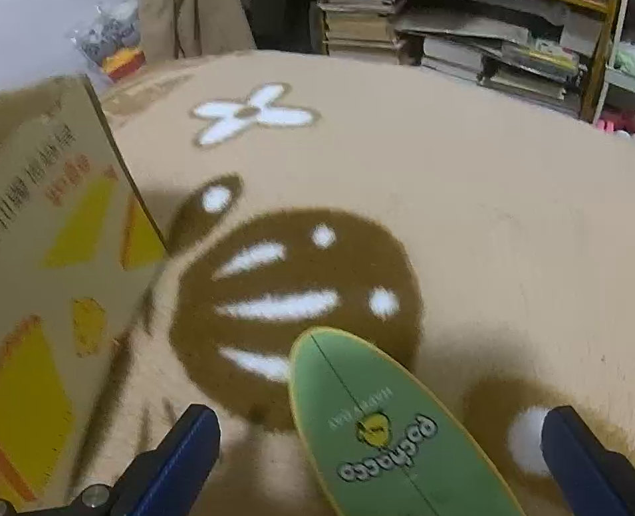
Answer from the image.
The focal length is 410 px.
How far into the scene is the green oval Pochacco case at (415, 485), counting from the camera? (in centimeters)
12.2
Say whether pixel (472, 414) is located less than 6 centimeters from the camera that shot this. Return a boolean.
false
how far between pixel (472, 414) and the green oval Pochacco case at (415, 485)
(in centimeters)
3.7
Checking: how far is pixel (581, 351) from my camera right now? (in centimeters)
14.9
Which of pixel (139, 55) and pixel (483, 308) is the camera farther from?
pixel (139, 55)
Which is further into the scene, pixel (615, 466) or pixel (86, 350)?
pixel (86, 350)
